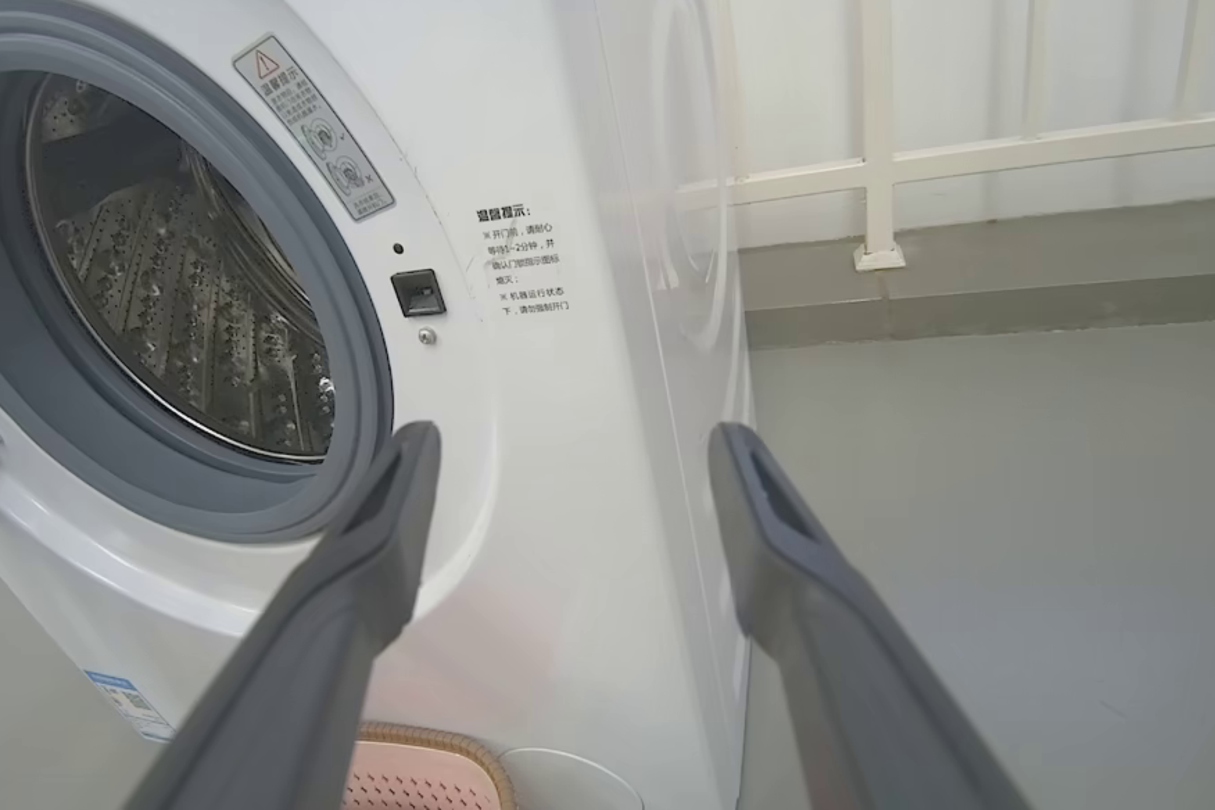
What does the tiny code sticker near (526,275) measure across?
~0.030 m
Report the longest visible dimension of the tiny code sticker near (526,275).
~0.044 m
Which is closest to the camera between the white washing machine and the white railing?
The white washing machine
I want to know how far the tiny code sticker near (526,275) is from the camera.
~0.256 m
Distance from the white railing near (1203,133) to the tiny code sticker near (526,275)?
~0.969 m
